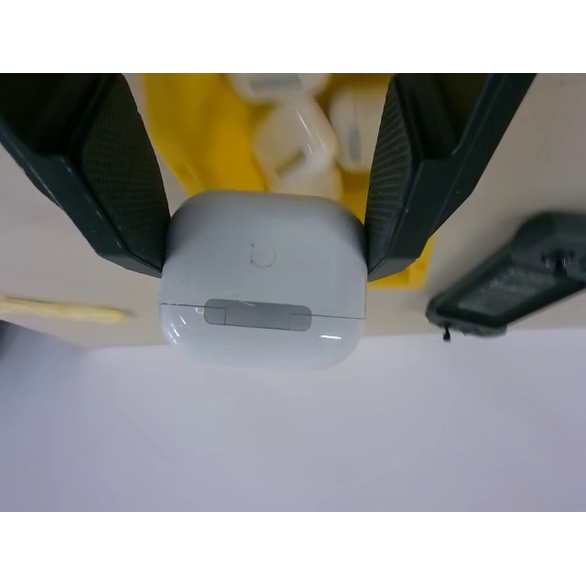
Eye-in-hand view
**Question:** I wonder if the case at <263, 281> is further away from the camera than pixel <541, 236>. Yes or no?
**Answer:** no

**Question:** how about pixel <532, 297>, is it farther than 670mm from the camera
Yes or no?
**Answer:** no

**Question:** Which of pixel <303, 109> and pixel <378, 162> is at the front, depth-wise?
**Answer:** pixel <378, 162>

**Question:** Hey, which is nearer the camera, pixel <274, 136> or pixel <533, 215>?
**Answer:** pixel <274, 136>

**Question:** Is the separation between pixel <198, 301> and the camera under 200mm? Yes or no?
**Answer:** yes

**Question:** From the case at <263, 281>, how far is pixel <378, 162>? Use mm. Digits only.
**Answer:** 38

